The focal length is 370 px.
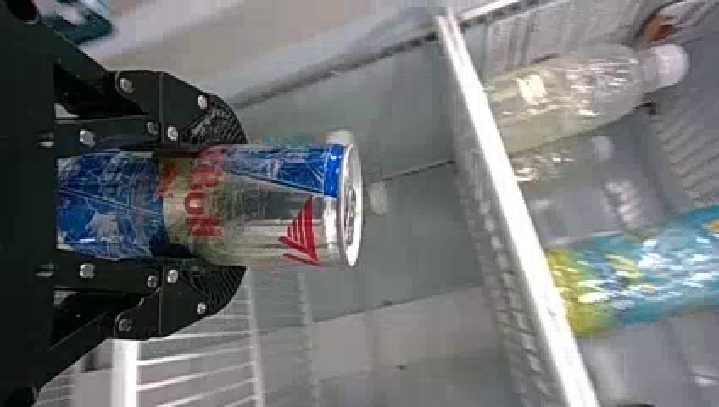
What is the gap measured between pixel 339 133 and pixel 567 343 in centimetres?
22.3

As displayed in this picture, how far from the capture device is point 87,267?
9.5 centimetres

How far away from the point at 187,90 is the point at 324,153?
5.8 cm

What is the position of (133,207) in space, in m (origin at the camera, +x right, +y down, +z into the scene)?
(-0.093, 0.002, 0.146)

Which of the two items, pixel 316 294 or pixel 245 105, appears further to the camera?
pixel 316 294

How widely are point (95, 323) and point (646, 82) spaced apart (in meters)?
0.35

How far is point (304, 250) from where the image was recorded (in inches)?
5.54

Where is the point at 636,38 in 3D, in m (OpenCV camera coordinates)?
(0.281, -0.169, 0.377)

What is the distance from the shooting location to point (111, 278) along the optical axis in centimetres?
10.3

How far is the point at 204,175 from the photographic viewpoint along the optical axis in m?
0.14

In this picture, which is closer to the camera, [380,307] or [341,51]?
[341,51]

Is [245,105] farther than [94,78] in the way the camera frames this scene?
Yes

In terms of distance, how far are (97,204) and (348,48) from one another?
231mm

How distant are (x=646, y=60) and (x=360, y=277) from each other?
44.1cm

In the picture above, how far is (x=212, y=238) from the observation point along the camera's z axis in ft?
0.47

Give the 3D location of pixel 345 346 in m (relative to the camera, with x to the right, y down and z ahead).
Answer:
(-0.030, 0.217, 0.551)

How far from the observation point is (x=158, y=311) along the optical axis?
124 millimetres

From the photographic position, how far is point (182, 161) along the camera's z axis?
0.487ft

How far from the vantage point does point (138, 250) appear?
0.15 metres

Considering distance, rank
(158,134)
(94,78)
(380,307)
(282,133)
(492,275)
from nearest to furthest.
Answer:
(94,78), (158,134), (282,133), (492,275), (380,307)

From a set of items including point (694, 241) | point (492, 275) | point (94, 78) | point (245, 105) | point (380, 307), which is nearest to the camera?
point (94, 78)

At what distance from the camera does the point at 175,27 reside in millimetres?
269

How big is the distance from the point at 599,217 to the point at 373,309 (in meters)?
0.35
